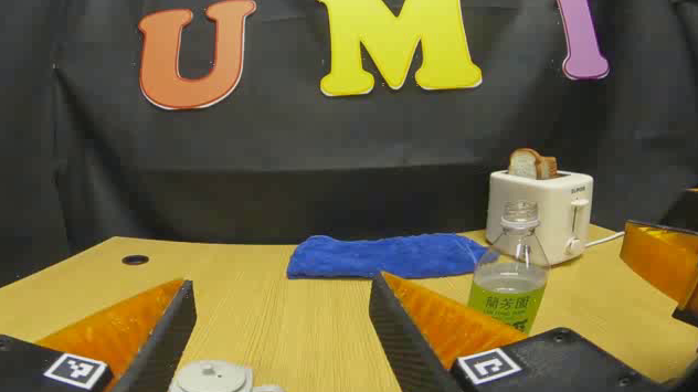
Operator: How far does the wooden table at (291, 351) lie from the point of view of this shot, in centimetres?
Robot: Along the camera's viewing axis, the wooden table at (291, 351) is 35.6 cm out.
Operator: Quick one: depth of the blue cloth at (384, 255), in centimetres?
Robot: The z-distance from the camera to the blue cloth at (384, 255) is 59.6 cm.
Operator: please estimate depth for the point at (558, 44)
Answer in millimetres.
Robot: From the lens, the point at (558, 44) is about 620 mm away.
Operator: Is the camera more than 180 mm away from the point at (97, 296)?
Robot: yes
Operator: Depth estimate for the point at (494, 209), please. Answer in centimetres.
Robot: The depth of the point at (494, 209) is 62.4 cm.
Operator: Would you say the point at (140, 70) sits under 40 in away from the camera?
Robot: yes
